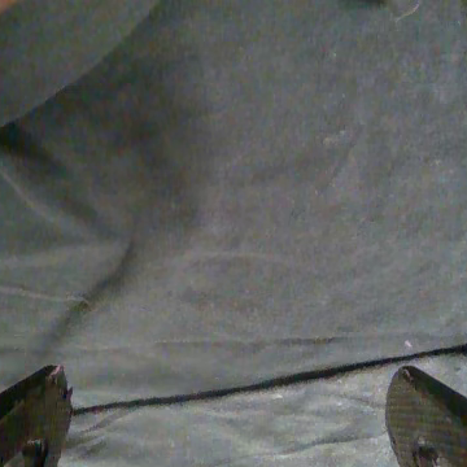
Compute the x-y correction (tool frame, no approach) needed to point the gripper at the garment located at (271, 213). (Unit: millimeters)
Right 18 mm and up 1 mm.

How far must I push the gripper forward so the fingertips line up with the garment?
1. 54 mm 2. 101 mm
2

